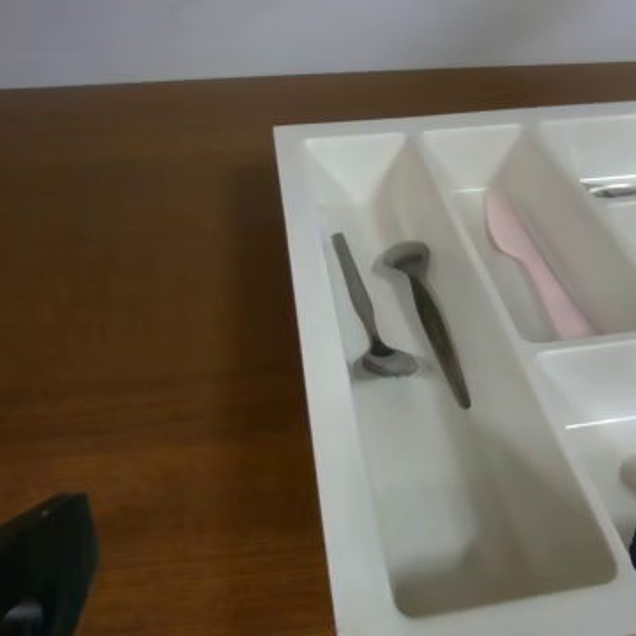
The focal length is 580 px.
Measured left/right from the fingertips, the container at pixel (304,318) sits 3 cm left.
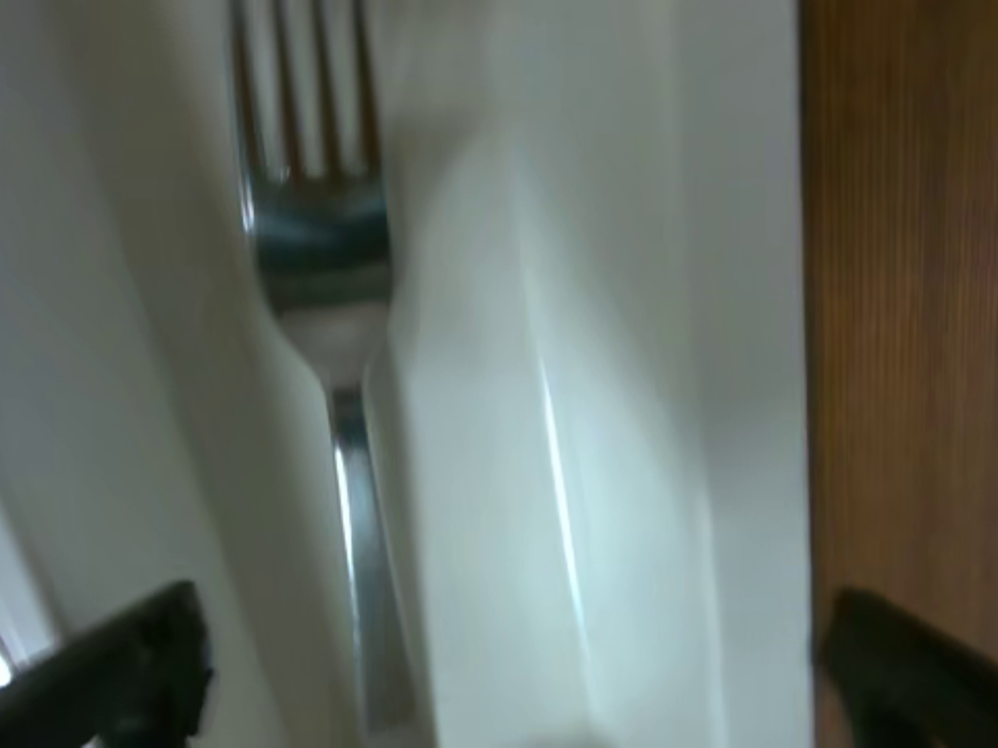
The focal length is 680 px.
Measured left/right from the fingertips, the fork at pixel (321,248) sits 4 cm left.
